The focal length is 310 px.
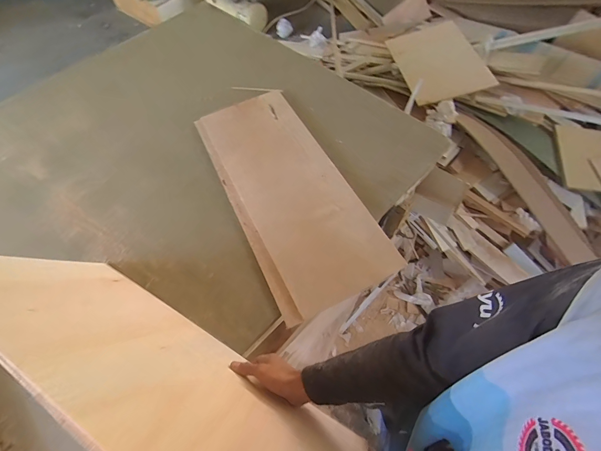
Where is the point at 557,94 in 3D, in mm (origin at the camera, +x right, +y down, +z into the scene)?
(1071, -545, 1298)

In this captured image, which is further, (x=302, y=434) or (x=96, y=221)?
(x=96, y=221)

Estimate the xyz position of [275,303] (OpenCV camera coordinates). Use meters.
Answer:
(-0.055, 0.173, 0.692)

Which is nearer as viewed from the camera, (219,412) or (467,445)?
(467,445)

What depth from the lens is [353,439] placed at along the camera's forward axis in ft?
1.728

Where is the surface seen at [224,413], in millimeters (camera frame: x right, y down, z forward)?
(-107, 265, 439)

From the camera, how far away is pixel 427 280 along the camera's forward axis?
144.5cm

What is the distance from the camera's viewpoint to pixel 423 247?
1.507 meters

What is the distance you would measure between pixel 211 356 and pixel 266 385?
0.121 metres

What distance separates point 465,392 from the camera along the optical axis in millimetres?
314

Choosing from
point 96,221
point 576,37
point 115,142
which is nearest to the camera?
point 96,221

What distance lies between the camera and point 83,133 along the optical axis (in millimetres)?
1003

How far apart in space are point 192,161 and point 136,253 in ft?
1.002

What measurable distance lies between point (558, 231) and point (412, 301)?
650mm

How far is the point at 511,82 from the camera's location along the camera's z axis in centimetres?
134.1

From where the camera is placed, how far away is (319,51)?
1.834 metres

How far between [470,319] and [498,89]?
1344 mm

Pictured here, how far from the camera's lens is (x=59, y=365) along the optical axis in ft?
1.228

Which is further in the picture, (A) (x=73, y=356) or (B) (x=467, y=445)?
(A) (x=73, y=356)

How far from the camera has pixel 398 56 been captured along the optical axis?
70.58 inches

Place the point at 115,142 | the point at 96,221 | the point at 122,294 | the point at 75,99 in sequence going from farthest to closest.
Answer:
the point at 75,99, the point at 115,142, the point at 96,221, the point at 122,294

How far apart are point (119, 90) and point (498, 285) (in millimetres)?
1713

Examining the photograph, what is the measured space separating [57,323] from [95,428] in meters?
0.204
